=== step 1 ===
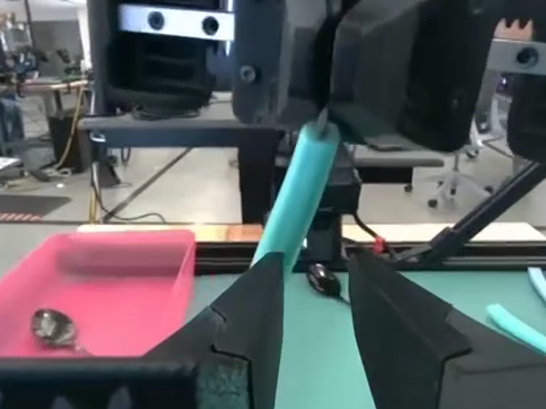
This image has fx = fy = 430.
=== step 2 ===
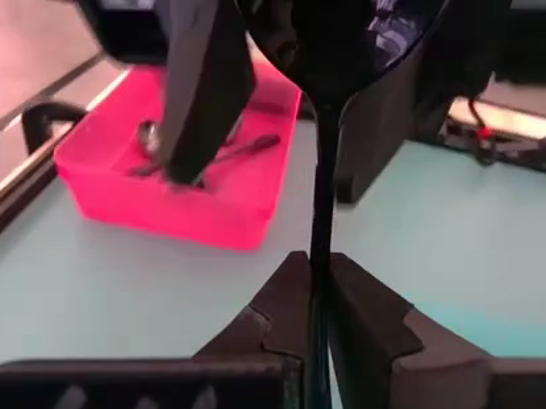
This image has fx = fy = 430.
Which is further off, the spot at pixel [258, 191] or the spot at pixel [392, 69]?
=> the spot at pixel [258, 191]
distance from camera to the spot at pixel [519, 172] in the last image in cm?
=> 52.3 cm
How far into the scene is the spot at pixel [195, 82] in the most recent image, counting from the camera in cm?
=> 9.4 cm
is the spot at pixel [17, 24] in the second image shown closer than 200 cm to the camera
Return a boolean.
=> false
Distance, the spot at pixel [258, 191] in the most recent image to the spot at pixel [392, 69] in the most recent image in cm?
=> 35.5 cm
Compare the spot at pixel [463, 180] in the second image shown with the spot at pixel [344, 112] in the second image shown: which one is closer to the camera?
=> the spot at pixel [344, 112] in the second image shown
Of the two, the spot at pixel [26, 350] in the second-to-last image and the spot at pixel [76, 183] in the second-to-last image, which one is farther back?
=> the spot at pixel [76, 183] in the second-to-last image
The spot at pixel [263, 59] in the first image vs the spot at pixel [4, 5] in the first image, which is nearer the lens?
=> the spot at pixel [263, 59] in the first image
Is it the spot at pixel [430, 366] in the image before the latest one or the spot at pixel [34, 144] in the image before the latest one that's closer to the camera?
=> the spot at pixel [430, 366] in the image before the latest one
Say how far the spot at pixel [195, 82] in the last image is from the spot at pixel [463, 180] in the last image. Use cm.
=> 47.2 cm
